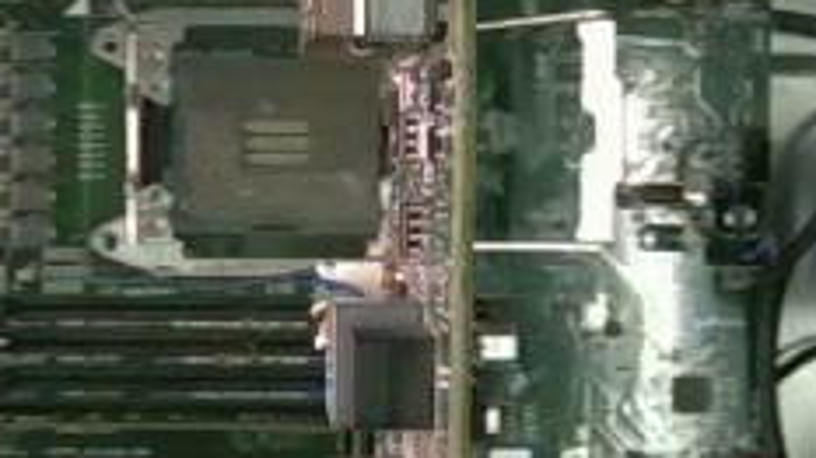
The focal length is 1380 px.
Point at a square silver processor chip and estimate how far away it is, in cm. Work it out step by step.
Position in the image: (274, 134)
Opposite edges: (271, 240), (280, 58)
Apparent span = √((280 - 271)² + (240 - 58)²) = 182 px
Real span ≈ 5.1 cm
Distance = focal length · real span / apparent span = 1380 · 5.1 / 182 = 38.7 cm
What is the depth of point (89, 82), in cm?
39.0
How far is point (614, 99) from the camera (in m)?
0.346
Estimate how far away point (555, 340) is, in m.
0.397
